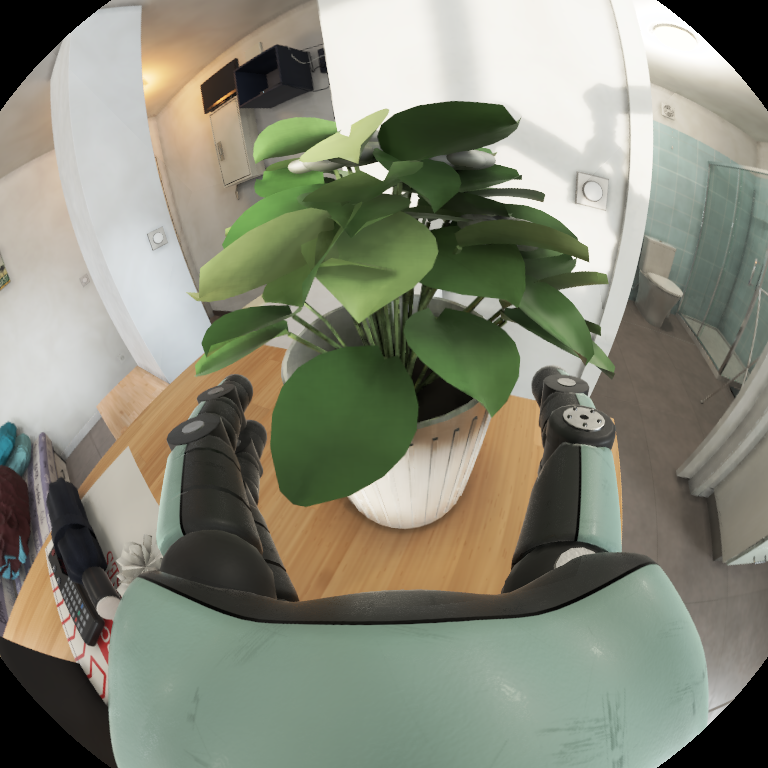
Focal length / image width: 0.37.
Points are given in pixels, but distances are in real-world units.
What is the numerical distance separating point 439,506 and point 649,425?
1833mm

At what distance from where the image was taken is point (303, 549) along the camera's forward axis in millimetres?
200

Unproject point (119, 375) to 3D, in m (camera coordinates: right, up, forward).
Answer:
(-2.611, 0.084, 1.941)

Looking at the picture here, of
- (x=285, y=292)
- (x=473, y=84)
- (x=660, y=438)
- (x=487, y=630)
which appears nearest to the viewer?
(x=487, y=630)

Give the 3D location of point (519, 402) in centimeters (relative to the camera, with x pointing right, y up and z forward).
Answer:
(15.1, -2.1, 29.2)

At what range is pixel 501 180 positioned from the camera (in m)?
0.083

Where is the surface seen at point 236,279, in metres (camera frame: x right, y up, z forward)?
(-0.029, 0.021, 0.048)

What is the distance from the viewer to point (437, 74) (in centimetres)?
38.9

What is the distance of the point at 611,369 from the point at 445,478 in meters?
0.103

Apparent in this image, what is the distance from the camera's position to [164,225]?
0.863 meters

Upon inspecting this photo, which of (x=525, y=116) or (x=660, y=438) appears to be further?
(x=660, y=438)

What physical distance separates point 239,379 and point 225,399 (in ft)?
0.103

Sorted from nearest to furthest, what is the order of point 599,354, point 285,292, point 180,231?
point 285,292
point 599,354
point 180,231

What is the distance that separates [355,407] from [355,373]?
0.43 inches

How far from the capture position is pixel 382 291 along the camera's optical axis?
60 millimetres

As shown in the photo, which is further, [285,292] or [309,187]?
[309,187]

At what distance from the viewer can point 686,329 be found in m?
1.773

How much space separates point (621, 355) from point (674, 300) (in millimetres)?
1026

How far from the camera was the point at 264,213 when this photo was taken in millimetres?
77

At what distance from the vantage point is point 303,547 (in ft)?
0.660

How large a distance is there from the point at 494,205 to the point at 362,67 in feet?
2.877

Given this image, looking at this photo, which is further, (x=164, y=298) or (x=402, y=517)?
(x=164, y=298)

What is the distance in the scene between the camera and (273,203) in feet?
0.262
